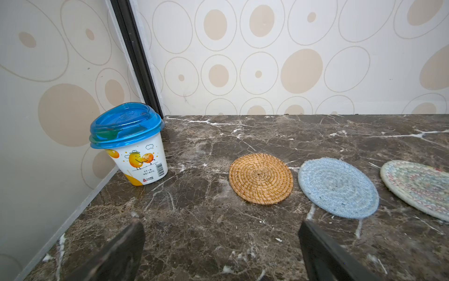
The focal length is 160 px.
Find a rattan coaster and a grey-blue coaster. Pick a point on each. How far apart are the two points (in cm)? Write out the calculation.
Rattan coaster: pixel (261, 178), depth ≈ 26.4 cm
Grey-blue coaster: pixel (334, 183), depth ≈ 24.3 cm
Difference across the image ≈ 10.8 cm
Depth difference = 26.4 - 24.3 = 2.1 cm
Straight-line distance = √(difference across the image² + depth difference²) = √(10.8² + 2.1²) = 11.0 cm
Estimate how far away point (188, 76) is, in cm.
45.9
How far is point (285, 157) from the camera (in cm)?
30.7
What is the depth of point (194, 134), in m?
0.393
